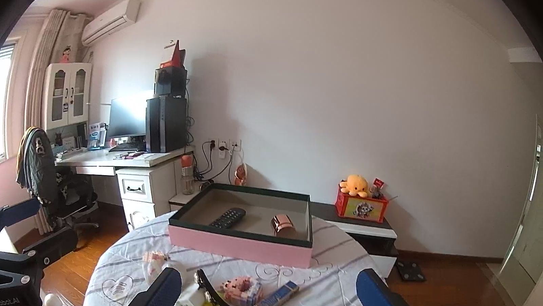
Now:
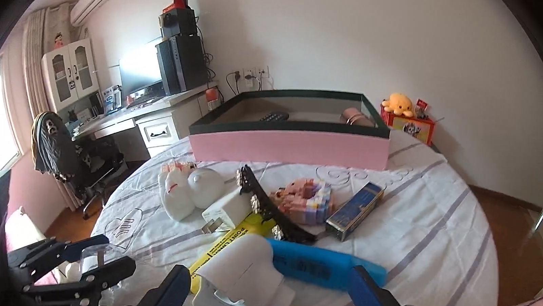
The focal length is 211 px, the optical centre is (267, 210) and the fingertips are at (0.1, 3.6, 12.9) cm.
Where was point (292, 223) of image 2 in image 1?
out of view
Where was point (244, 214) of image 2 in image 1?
[202, 302]
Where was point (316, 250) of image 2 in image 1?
out of view
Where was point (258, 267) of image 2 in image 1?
out of view
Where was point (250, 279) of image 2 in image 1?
out of view
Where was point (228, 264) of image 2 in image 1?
out of view
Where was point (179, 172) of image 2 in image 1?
[156, 262]
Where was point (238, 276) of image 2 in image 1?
out of view
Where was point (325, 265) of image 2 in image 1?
out of view
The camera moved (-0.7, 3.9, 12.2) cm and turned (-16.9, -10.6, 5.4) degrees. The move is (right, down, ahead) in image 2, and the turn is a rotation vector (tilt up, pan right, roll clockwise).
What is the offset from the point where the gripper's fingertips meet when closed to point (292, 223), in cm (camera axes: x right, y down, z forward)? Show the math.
Same point in image 1: out of view, so can't triangulate
Estimated depth ≈ 17.1 cm
Right of the camera = (x - centre x) · depth / focal length = (292 - 267) · 17.1 / 211 = 2.0 cm
Down from the camera = (y - centre y) · depth / focal length = (223 - 210) · 17.1 / 211 = 1.1 cm
From the fingertips = (right, down, depth) - fingertips = (2.0, 1.1, 17.1) - (0.1, 3.6, 12.9) = (1.9, -2.5, 4.2) cm
Between the fingers? no
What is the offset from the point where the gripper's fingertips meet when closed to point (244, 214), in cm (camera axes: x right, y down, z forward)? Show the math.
Same point in image 1: (202, 302)
Lens distortion: too large to triangulate
Estimated depth ≈ 18.1 cm
Right of the camera = (x - centre x) · depth / focal length = (244 - 267) · 18.1 / 211 = -2.0 cm
Down from the camera = (y - centre y) · depth / focal length = (214 - 210) · 18.1 / 211 = 0.3 cm
From the fingertips = (right, down, depth) - fingertips = (-2.0, 0.3, 18.1) - (0.1, 3.6, 12.9) = (-2.1, -3.3, 5.2) cm
Between the fingers? no
